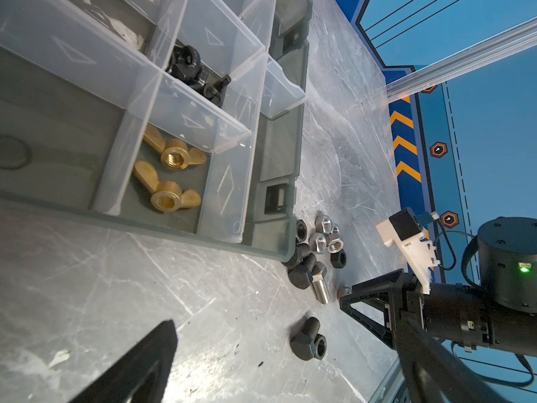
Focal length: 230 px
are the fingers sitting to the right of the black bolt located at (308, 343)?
No
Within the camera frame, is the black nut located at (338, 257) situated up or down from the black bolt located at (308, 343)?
Up
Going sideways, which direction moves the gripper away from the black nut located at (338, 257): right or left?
Left
